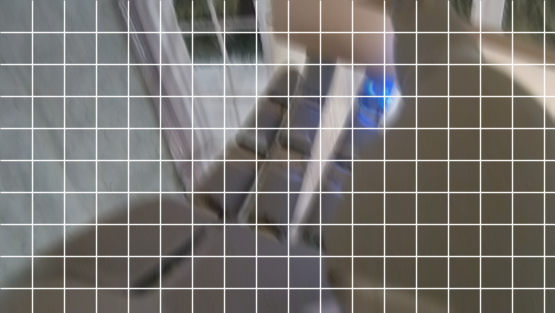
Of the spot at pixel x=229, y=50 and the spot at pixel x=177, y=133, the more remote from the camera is the spot at pixel x=177, y=133.
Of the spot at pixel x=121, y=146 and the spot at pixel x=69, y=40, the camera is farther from the spot at pixel x=121, y=146.
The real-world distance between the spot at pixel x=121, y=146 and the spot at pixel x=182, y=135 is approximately 12.1 cm.
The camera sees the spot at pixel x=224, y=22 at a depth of 59.1 cm.
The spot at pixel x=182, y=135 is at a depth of 77.3 cm.
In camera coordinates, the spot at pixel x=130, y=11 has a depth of 66.2 cm.
